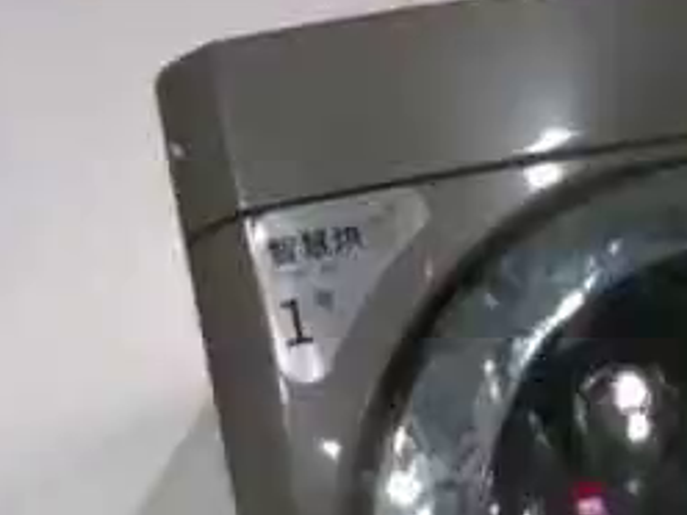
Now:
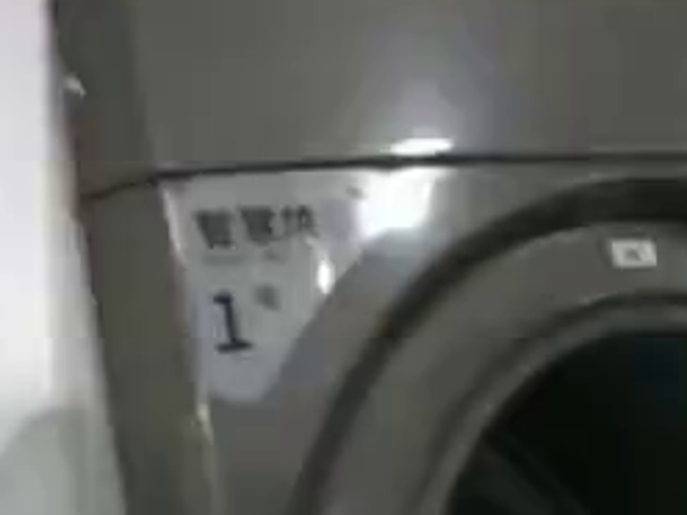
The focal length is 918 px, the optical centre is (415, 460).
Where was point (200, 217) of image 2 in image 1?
[271, 243]
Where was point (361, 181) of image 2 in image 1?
[403, 197]
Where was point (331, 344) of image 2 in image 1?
[380, 334]
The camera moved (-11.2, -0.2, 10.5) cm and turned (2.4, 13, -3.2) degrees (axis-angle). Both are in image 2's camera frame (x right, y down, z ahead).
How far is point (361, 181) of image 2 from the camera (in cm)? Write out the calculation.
In image 1: (403, 197)
Lens distortion: small
With the camera's turn undone = (403, 197) rotated by (-2.4, -13, 3.2) degrees = (206, 226)
Parallax in x = 206 - 361 = -155 px
Pixels from centre = 206 - 415 = -209 px
Depth = (focal length * move right - pixels from centre * move ahead) / parallax = (918 * (-11.2) - (-209) * 10.5) / (-155) = (-10281.6 - (-2194.5)) / (-155) = -8087.1 / (-155) = 52.2 cm
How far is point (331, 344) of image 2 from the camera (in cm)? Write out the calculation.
In image 1: (380, 334)
Lens distortion: small
With the camera's turn undone = (380, 334) rotated by (-2.4, -13, 3.2) degrees = (173, 362)
Parallax in x = 173 - 331 = -158 px
Pixels from centre = 173 - 415 = -242 px
Depth = (focal length * move right - pixels from centre * move ahead) / parallax = (918 * (-11.2) - (-242) * 10.5) / (-158) = (-10281.6 - (-2541)) / (-158) = -7740.6 / (-158) = 49.0 cm
